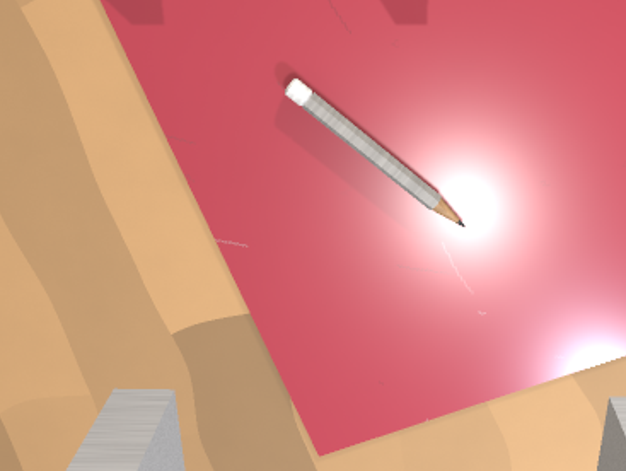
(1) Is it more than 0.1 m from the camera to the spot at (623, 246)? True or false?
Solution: True
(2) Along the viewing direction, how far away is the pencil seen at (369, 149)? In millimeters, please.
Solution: 270
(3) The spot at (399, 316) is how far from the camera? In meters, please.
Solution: 0.30
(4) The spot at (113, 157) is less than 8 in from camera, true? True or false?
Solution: False
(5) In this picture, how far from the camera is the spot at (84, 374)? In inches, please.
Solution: 13
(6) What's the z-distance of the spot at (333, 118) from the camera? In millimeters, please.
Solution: 267
